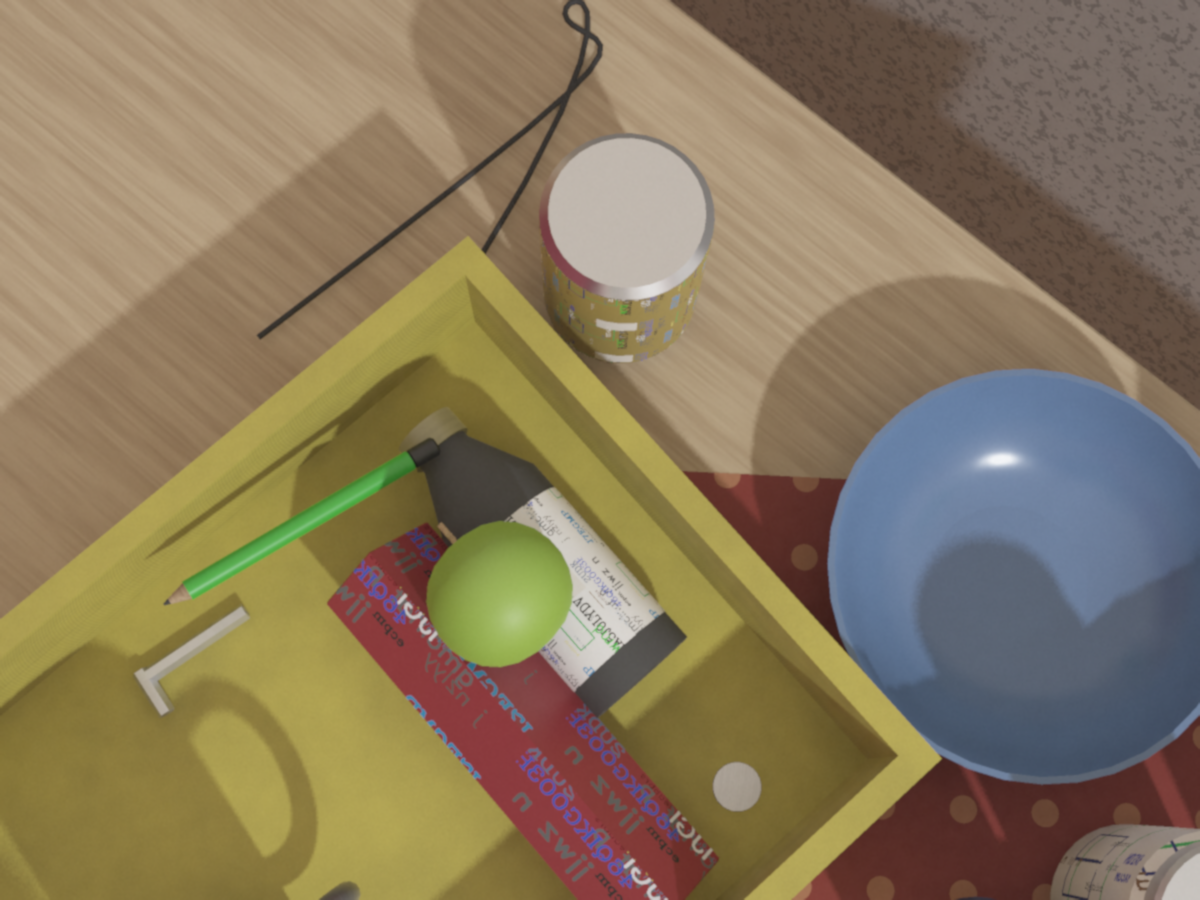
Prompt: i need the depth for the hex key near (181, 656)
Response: 72.6 cm.

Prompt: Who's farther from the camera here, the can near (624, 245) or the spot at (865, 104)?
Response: The spot at (865, 104) lies farther out.

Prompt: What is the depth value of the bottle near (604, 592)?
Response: 69.0 cm, roughly.

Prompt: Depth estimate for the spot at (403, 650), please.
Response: I'd say 68.8 cm.

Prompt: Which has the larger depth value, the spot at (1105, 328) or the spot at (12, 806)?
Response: The more distant is the spot at (1105, 328).

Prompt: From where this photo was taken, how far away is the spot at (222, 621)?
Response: The camera is 73.0 cm from the spot at (222, 621).

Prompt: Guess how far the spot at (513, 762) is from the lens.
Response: The camera is 67.5 cm from the spot at (513, 762).

